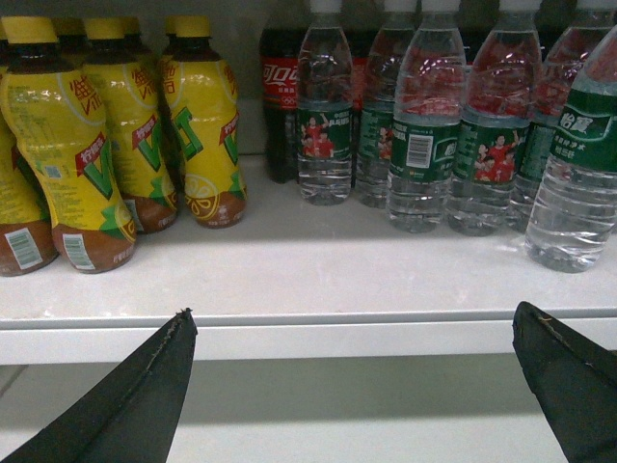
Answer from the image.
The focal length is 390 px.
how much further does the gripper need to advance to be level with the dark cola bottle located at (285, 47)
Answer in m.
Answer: Counting only the direction the gripper points, the dark cola bottle located at (285, 47) is ahead of the jaw tips by 0.412 m.
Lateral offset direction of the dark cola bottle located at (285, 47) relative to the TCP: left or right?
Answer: The dark cola bottle located at (285, 47) is positioned to the gripper's left.
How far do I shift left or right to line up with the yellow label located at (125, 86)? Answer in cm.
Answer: To line the gripper up with the yellow label located at (125, 86), it needs to move 17.1 cm left.
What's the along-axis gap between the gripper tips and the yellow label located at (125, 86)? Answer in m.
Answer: The gripper's remaining advance to be level with the yellow label located at (125, 86) is 0.284 m.
